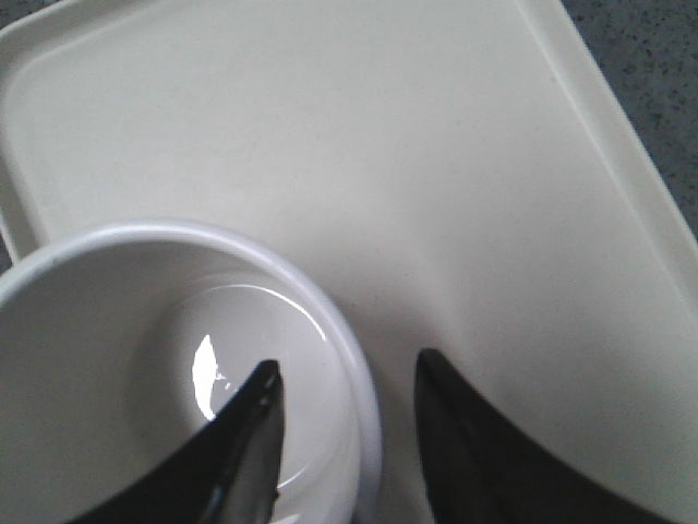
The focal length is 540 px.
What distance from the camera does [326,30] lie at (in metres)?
0.21

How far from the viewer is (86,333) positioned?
14.4 centimetres

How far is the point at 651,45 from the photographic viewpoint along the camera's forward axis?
209 millimetres

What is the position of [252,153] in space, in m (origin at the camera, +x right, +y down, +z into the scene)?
(-0.036, -0.037, 0.205)

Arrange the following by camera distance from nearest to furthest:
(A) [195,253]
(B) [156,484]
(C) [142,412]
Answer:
(B) [156,484], (A) [195,253], (C) [142,412]

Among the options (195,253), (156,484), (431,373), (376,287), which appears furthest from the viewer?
(376,287)

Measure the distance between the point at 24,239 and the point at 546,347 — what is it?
19.5 cm

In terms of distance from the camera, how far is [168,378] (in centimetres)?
18.7

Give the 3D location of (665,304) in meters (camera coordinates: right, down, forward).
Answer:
(0.116, 0.020, 0.196)

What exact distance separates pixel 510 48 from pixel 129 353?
176 millimetres

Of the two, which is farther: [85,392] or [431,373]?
[85,392]

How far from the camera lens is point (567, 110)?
0.672 ft

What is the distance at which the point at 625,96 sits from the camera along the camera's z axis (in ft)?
0.68

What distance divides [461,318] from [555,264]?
0.04 metres

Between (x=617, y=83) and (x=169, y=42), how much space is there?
17.4 centimetres

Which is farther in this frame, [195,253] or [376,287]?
[376,287]

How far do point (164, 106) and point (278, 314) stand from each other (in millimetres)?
91

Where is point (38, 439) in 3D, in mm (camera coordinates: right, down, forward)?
(-75, 46, 132)

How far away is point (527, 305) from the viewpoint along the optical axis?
19.7cm

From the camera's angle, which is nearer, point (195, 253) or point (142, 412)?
point (195, 253)

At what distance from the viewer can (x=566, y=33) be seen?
0.674 feet

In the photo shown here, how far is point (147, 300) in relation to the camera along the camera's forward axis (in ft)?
0.54

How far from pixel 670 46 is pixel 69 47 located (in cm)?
23.1
